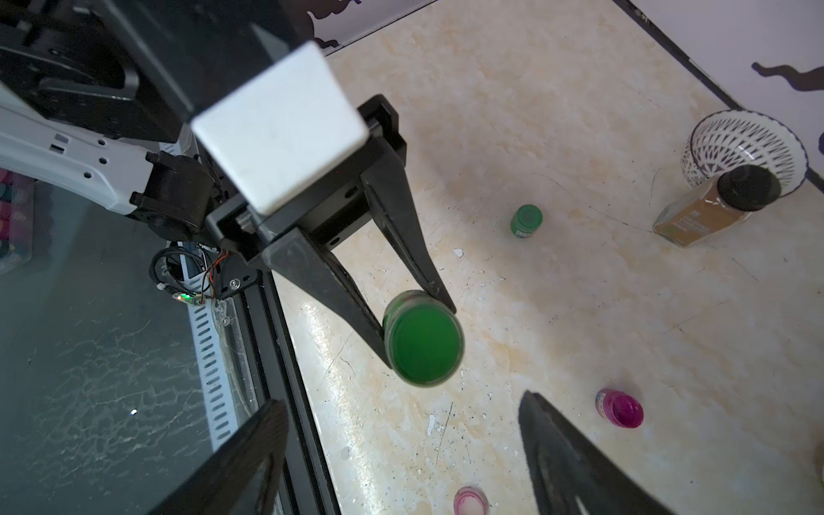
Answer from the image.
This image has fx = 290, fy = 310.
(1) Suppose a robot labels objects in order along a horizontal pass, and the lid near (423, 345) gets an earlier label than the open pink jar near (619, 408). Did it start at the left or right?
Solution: left
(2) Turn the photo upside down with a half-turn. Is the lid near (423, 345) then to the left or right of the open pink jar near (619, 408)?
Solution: right
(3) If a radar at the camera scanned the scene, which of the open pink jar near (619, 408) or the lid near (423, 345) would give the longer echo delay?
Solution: the open pink jar
